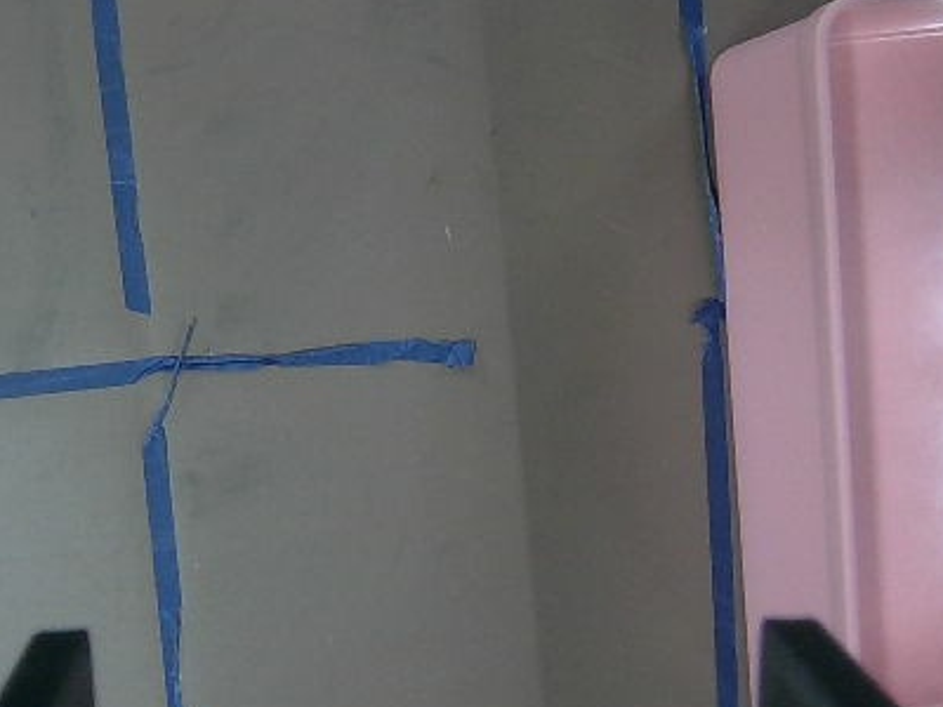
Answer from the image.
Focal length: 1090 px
The remaining forward travel before the fingers are even with the pink bin at pixel (901, 135) is 309 millimeters.
The gripper is lined up with the pink bin at pixel (901, 135) once it moves 226 millimeters to the right and 80 millimeters up.
